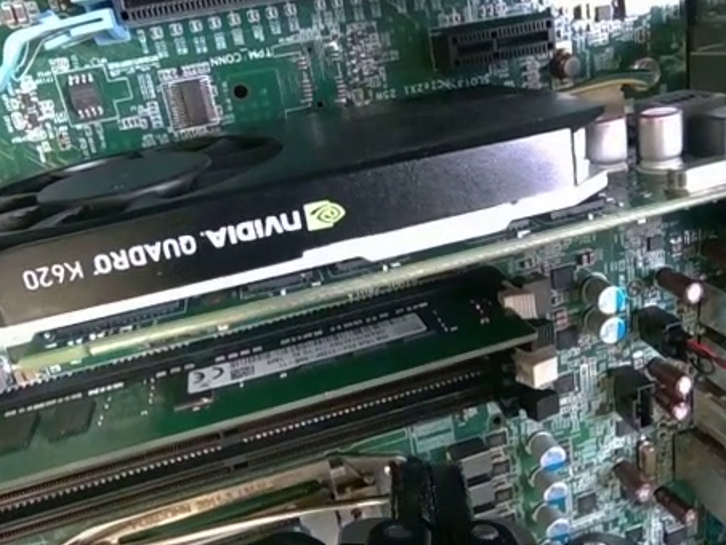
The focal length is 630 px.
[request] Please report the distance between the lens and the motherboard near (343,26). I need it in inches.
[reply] approximately 5.4 inches
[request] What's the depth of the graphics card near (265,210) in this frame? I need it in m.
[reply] approximately 0.074 meters
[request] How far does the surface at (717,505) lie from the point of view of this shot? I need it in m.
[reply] approximately 0.189 meters
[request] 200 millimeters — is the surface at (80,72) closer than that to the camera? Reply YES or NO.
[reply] YES
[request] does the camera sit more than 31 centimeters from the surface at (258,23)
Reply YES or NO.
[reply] NO
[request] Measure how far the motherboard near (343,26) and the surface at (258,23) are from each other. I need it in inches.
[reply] approximately 0.7 inches
